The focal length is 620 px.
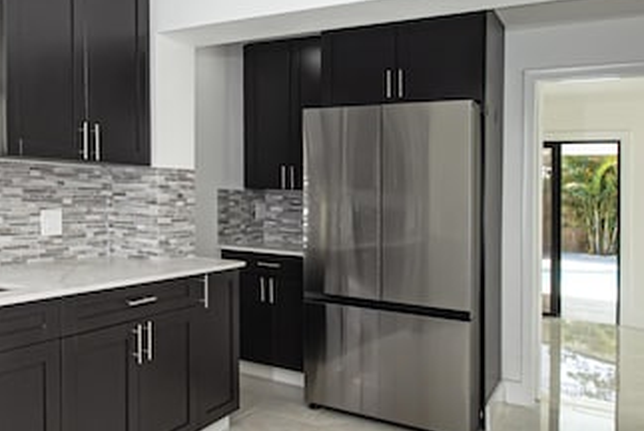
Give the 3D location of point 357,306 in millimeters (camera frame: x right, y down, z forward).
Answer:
(182, 520, 3680)

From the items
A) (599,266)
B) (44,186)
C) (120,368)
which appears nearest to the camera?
(120,368)

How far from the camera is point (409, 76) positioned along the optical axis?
356 centimetres

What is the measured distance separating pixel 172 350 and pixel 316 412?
1.28 metres

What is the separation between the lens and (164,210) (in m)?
3.49

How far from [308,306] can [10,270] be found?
1.77 meters

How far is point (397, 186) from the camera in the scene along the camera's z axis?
354cm

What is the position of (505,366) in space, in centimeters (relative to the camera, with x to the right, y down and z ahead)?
(114, 97, 431)

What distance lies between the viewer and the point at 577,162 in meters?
7.63

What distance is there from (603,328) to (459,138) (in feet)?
14.0

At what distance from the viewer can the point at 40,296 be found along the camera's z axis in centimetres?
215

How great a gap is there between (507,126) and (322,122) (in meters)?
1.27

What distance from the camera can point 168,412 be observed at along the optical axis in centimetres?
287

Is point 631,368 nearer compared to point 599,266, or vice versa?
point 631,368

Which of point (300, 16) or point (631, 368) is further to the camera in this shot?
point (631, 368)

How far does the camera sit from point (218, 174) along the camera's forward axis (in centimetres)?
461

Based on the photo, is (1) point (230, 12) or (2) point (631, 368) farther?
(2) point (631, 368)

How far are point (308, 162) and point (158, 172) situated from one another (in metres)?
0.89

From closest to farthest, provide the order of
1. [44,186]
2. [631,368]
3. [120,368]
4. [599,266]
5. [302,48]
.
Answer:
[120,368]
[44,186]
[302,48]
[631,368]
[599,266]

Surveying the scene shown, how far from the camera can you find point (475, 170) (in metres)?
3.47

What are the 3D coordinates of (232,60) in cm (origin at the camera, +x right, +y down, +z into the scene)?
(-70, -118, 469)

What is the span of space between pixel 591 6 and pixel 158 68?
239 centimetres

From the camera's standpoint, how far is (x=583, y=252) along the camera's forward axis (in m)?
7.83
